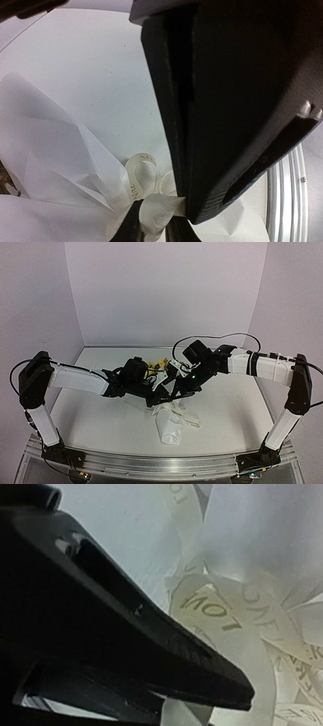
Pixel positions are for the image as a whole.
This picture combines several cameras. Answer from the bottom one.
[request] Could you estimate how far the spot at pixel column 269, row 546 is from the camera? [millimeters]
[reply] 217 mm
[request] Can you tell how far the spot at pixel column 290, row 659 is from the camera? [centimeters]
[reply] 20.9 cm
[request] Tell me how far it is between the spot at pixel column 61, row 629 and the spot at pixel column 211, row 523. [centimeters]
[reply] 18.2 cm
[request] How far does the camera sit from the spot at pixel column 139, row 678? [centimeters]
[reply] 8.3 cm
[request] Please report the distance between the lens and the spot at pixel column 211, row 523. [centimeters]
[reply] 23.8 cm
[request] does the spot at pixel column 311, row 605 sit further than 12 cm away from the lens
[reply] yep
